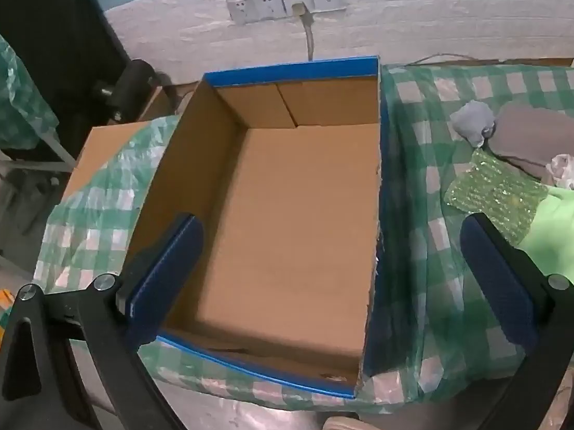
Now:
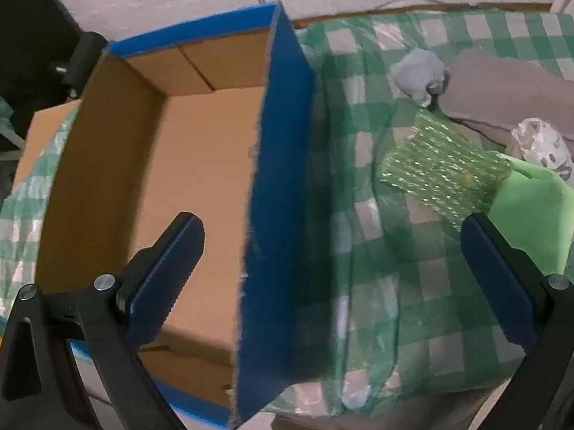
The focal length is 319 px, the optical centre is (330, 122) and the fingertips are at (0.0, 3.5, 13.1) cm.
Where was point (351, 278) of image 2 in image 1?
[427, 280]
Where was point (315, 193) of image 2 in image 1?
[394, 214]
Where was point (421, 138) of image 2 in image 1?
[477, 171]
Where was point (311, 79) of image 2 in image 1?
[388, 122]
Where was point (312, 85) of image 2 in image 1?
[389, 127]
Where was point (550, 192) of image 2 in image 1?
out of view
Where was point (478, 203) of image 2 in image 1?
[523, 219]
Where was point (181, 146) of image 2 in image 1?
[266, 172]
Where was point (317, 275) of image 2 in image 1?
[397, 279]
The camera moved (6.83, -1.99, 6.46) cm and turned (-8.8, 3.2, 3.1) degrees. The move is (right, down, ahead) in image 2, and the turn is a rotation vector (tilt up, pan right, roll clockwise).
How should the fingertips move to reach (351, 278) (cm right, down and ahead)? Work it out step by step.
Match in image 1: (427, 280)
Lens distortion: too large to triangulate
Depth by eye ~ 23.3 cm
Right of the camera ~ 1.6 cm
Down from the camera ~ 12.4 cm
Offset = (right, down, depth) - fingertips = (1.6, 12.4, 23.3) - (0.0, 3.5, 13.1) = (1.6, 8.9, 10.2) cm
If I closed now, would that point be between the fingertips? no
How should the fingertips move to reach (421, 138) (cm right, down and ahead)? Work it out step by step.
Match in image 1: (477, 171)
Lens distortion: too large to triangulate
Depth by eye ~ 29.1 cm
Right of the camera ~ 8.5 cm
Down from the camera ~ 1.5 cm
Offset = (right, down, depth) - fingertips = (8.5, 1.5, 29.1) - (0.0, 3.5, 13.1) = (8.5, -2.0, 16.0) cm
If I closed now, would that point be between the fingertips? no
